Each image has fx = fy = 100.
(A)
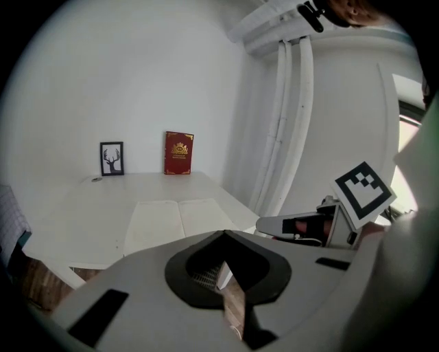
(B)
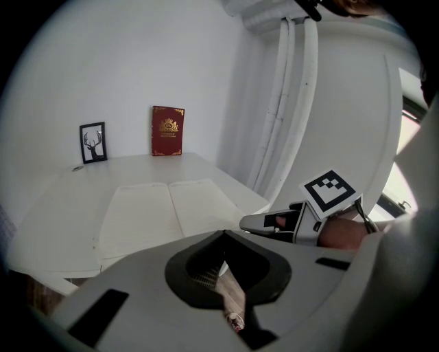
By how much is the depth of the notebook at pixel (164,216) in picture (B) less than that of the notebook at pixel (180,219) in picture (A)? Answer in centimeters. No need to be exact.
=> 9 centimetres
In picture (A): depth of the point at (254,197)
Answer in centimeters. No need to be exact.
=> Approximately 79 centimetres
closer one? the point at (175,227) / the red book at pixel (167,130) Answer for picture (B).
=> The point at (175,227)
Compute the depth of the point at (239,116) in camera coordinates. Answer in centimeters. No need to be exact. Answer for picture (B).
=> Approximately 79 centimetres
